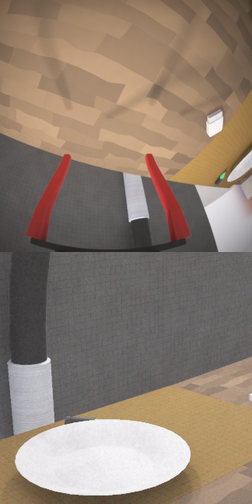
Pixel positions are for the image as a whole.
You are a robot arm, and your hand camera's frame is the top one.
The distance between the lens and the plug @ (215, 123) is 200 millimetres.
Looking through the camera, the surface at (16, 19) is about 80 millimetres away.
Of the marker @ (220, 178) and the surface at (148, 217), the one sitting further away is the surface at (148, 217).
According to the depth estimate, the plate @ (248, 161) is 375 millimetres from the camera.
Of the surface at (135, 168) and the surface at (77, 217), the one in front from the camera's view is the surface at (135, 168).
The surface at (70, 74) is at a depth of 137 millimetres.
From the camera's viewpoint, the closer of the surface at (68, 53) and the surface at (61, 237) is the surface at (68, 53).
